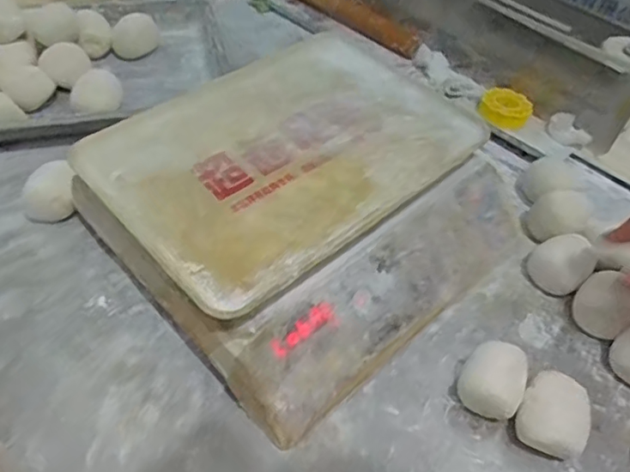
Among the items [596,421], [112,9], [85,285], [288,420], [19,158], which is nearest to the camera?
[288,420]

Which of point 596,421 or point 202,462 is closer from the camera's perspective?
point 202,462

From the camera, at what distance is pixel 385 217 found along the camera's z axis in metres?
0.488

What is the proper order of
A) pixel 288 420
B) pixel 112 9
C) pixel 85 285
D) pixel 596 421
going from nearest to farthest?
pixel 288 420, pixel 596 421, pixel 85 285, pixel 112 9

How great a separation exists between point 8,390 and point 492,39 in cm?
73.5

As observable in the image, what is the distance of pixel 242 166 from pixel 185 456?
0.245 meters

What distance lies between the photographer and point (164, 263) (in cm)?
41.7

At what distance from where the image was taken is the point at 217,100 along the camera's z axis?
58.8 cm

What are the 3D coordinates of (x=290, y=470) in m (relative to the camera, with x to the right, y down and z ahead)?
(-0.019, 0.181, 0.428)

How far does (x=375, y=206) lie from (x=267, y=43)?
425 millimetres

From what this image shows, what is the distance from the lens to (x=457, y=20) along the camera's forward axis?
80.7 centimetres

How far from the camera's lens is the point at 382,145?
21.06 inches

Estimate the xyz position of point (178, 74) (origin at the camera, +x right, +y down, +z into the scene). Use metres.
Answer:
(-0.180, -0.214, 0.736)

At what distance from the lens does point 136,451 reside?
0.426m

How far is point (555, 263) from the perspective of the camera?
532 millimetres

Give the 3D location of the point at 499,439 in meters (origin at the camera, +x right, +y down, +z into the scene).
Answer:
(0.150, 0.166, 0.454)

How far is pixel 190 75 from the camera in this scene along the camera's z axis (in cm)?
73.4

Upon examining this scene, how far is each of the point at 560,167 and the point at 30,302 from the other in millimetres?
593

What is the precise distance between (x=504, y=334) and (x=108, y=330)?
362 millimetres

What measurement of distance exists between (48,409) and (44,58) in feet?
1.463

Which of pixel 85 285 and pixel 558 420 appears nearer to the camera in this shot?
pixel 558 420

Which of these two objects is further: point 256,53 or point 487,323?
point 256,53

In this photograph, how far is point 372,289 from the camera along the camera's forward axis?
1.554 ft
